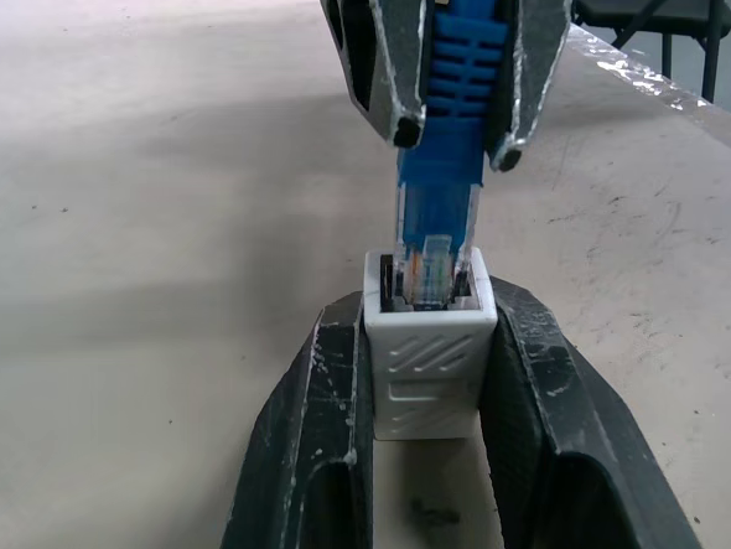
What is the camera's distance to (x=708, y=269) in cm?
12.8

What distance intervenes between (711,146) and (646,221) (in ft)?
0.217

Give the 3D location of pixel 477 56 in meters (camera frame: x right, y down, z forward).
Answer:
(0.015, -0.029, 0.065)

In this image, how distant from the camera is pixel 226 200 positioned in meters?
0.153

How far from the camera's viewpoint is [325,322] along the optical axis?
7.8cm

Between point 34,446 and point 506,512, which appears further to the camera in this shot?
point 34,446

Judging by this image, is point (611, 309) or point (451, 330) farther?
point (611, 309)

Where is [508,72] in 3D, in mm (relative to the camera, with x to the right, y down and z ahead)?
(19, -27, 64)

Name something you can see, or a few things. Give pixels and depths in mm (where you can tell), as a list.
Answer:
- white coupler (428, 368): 80 mm
- blue cable (456, 71)

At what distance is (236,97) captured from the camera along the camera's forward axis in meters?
0.209

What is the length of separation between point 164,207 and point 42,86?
12.4cm

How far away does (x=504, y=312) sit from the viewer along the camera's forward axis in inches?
3.07

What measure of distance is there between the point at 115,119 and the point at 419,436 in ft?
0.587

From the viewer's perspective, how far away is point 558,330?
73 millimetres

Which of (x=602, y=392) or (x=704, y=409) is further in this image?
(x=704, y=409)

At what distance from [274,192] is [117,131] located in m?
0.080

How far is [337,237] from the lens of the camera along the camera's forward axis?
14.0 centimetres

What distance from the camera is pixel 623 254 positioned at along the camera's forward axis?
13.2cm
